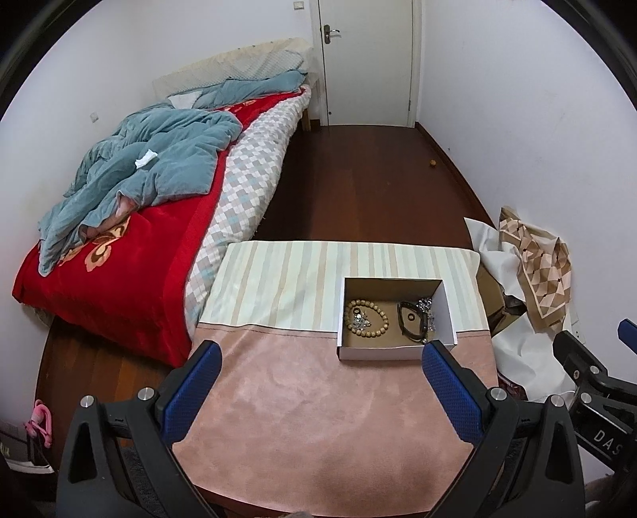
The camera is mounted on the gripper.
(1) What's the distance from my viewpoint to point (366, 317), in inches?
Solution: 16.9in or so.
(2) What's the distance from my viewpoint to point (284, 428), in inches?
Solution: 12.7in or so.
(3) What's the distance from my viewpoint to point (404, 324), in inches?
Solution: 16.3in or so.
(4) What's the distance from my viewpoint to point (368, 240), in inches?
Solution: 45.7in or so.
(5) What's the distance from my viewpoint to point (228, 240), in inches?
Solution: 22.1in or so.
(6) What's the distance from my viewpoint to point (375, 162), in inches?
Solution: 63.0in or so.
